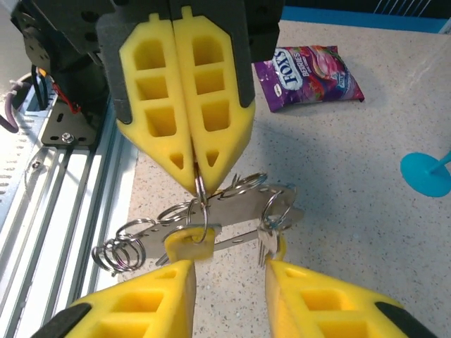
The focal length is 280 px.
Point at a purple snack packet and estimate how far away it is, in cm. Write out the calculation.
Pixel: (311, 74)
Opposite edges: (260, 81), (348, 71)
Size in the image = √((348 - 260)² + (81 - 71)²) = 89 px
Real size ≈ 14.9 cm
Depth = focal length · real size / size in the image = 280 · 14.9 / 89 = 46.9 cm
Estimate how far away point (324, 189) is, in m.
0.373
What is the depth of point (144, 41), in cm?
9.6
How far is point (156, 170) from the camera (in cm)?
36.1
